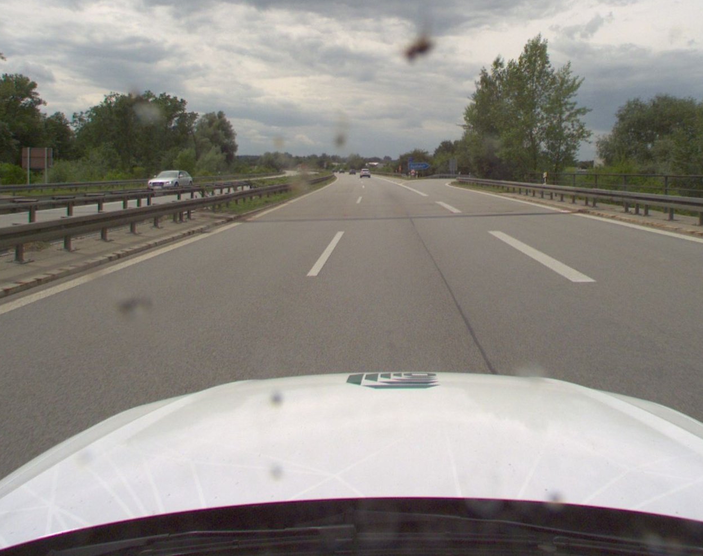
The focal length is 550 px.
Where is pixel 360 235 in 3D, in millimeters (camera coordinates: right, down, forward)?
(261, -1070, 13557)

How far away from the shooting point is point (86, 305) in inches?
280

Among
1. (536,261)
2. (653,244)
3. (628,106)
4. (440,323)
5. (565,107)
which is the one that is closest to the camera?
(440,323)

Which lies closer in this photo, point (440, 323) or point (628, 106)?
point (440, 323)

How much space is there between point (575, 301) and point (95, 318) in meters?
5.33

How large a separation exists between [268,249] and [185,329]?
19.2 ft

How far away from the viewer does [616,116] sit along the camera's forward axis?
216ft

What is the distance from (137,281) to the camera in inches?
337

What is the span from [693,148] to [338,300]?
5705 centimetres

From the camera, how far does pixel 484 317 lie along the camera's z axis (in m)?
5.75

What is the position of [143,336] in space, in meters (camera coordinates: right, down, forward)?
(-2.00, 0.52, 5.68)

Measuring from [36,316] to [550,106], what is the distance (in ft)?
130

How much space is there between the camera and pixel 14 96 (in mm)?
65104

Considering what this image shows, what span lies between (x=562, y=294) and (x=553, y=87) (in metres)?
34.3

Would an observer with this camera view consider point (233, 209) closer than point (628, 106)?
Yes

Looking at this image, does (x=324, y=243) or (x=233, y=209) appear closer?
(x=324, y=243)

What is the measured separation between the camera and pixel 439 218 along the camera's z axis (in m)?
17.3

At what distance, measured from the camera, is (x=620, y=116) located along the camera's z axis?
217 ft

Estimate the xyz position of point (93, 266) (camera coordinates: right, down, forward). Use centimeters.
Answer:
(-435, -26, 975)

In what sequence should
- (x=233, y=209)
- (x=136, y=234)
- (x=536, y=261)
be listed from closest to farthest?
1. (x=536, y=261)
2. (x=136, y=234)
3. (x=233, y=209)

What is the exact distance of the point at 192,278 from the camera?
8.63m

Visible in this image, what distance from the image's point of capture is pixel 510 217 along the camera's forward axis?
16701 millimetres

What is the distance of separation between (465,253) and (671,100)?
220ft
